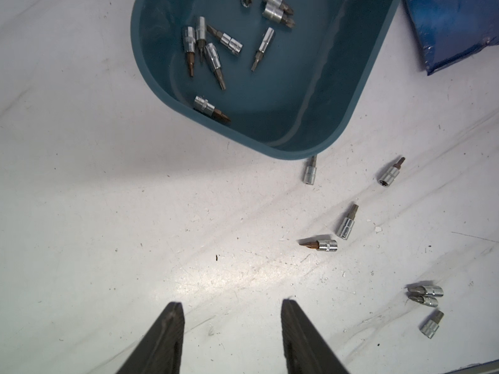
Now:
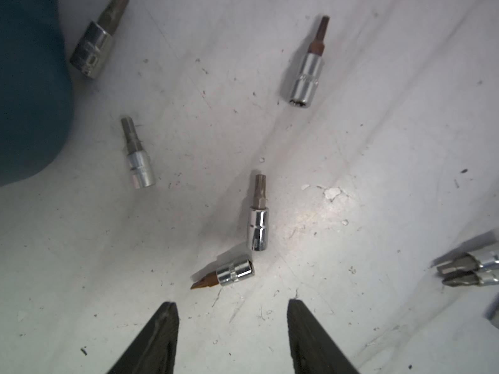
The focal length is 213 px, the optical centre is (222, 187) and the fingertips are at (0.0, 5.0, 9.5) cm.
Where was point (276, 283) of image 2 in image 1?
[336, 263]
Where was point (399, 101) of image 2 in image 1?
[415, 203]
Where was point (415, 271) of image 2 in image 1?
[397, 287]
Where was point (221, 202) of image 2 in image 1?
[331, 208]
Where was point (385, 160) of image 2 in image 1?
[403, 225]
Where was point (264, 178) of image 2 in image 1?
[358, 206]
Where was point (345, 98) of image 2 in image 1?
[398, 191]
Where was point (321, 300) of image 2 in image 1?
[353, 283]
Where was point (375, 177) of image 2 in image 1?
[397, 230]
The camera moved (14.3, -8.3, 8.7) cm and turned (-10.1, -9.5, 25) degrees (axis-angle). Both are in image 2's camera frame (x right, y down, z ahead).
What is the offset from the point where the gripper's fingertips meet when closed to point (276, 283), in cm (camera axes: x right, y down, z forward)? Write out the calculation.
In image 1: (336, 263)
Lens distortion: small
Corrected for the turn = (336, 263) rotated by (10.1, 9.5, -25) degrees = (398, 163)
Parallax in x = 398 − 276 = 122 px
Pixels from centre = 398 − 222 = 176 px
Depth = (focal length × move right − pixels from centre × move ahead) ÷ parallax = (213 × 14.3 − 176 × 8.7) ÷ 122 = (3045.9 − 1531.2) ÷ 122 = 1514.7 ÷ 122 = 12.4 cm
Right of the camera ≈ 3.2 cm
Down from the camera ≈ 5.2 cm
Offset = (right, down, depth) − fingertips = (3.2, 5.2, 12.4) − (0.0, 5.0, 9.5) = (3.2, 0.2, 2.9) cm
If I closed now, would that point be between the fingertips? no
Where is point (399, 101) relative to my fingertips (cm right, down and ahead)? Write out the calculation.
In image 1: (415, 203)
Lens distortion: small
Corrected for the turn = (415, 203) rotated by (10.1, 9.5, -25) degrees = (477, 53)
Parallax in x = 477 − 399 = 78 px
Pixels from centre = 477 − 222 = 255 px
Depth = (focal length × move right − pixels from centre × move ahead) ÷ parallax = (213 × 14.3 − 255 × 8.7) ÷ 78 = (3045.9 − 2218.5) ÷ 78 = 827.4 ÷ 78 = 10.6 cm
Right of the camera ≈ 8.8 cm
Down from the camera ≈ -4.0 cm
Offset = (right, down, depth) − fingertips = (8.8, -4.0, 10.6) − (0.0, 5.0, 9.5) = (8.8, -9.0, 1.1) cm
If I closed now, would that point be between the fingertips? no
